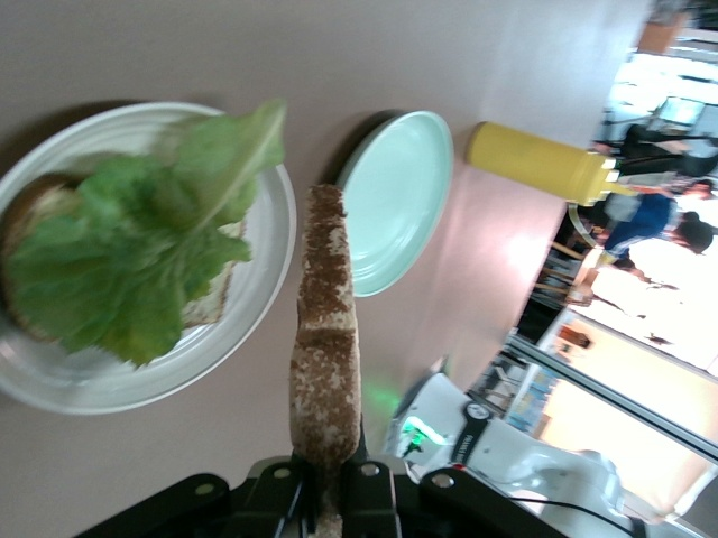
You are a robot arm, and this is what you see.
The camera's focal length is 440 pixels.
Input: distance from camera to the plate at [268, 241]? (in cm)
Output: ~34.0 centimeters
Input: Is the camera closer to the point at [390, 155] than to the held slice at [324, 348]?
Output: no
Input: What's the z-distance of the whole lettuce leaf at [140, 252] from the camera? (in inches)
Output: ~9.1 inches
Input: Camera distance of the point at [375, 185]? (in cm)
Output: ~44.3 centimeters
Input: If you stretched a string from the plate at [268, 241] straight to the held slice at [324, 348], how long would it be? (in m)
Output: ~0.225 meters
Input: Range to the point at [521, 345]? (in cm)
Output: ~150.1 centimeters
